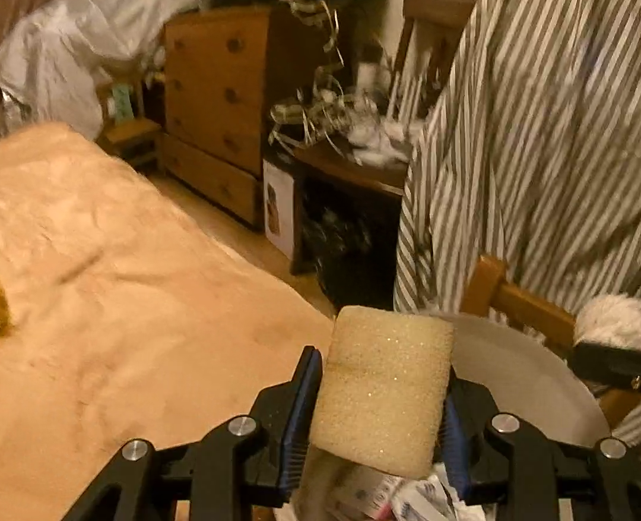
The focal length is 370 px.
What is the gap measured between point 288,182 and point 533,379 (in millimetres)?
1023

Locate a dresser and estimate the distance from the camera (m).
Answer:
(217, 91), 1.262 m

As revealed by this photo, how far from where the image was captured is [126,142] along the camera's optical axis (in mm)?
1594

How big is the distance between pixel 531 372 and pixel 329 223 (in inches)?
31.62

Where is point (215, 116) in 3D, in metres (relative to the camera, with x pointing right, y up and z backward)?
(-0.434, 0.567, -1.332)

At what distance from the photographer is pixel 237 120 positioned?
4.074 ft

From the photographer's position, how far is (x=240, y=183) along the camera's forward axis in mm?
1390

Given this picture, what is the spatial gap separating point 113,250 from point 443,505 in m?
0.437

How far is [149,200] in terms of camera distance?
464 mm

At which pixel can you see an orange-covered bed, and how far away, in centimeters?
[75, 305], 30.3 centimeters

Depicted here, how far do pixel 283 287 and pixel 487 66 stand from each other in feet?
1.913

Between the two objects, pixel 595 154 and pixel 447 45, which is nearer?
pixel 595 154

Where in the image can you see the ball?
(618, 320)

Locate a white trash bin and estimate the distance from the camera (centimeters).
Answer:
(526, 380), 27.0 centimeters

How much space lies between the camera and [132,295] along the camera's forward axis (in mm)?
317

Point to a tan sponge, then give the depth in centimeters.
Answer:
(381, 388), 9.2 centimeters

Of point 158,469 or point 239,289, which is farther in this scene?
point 239,289

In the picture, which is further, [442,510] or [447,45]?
[447,45]

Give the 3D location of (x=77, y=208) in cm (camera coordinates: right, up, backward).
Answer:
(-37.0, 7.8, -45.6)

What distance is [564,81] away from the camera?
19.44 inches

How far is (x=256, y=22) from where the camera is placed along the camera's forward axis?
99.8 cm

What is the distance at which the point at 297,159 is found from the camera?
41.32 inches
